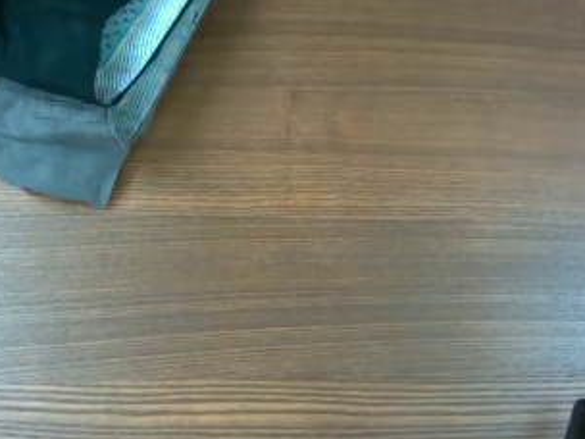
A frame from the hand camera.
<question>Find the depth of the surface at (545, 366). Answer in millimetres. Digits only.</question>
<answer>492</answer>
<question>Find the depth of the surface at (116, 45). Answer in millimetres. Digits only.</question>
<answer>359</answer>
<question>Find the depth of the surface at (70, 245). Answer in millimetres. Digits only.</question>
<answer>435</answer>
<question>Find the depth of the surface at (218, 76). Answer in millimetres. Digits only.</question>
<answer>480</answer>
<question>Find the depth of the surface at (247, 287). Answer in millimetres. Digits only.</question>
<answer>456</answer>
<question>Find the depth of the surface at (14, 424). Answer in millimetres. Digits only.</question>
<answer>408</answer>
